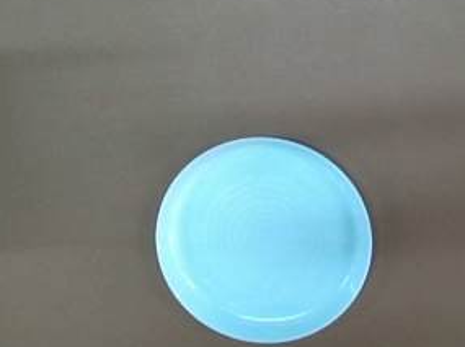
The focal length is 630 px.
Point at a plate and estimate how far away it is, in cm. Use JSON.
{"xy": [265, 228], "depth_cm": 55.7}
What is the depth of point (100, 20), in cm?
51.9
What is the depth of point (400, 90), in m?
0.53
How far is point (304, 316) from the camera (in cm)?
56.5
